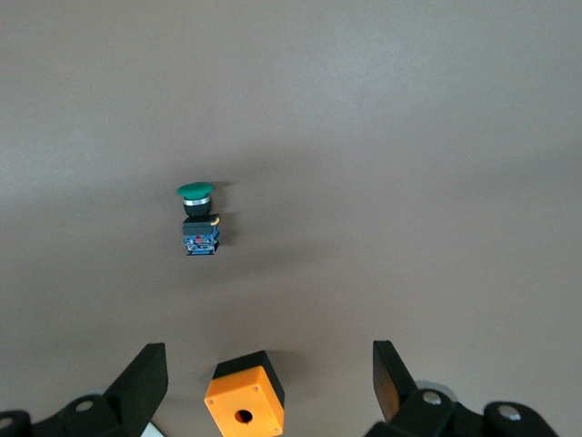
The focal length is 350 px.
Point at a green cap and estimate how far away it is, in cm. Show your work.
Pixel: (198, 190)
Opposite edges: (177, 191), (211, 191)
Span in the image = 211 − 177 = 34 px
Physical span ≈ 3.7 cm
Distance from the camera = focal length × physical span ÷ span in the image = 350 × 3.7 ÷ 34 = 38.1 cm
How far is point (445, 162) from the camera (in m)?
0.386
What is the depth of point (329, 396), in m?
0.479
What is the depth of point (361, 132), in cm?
38.1
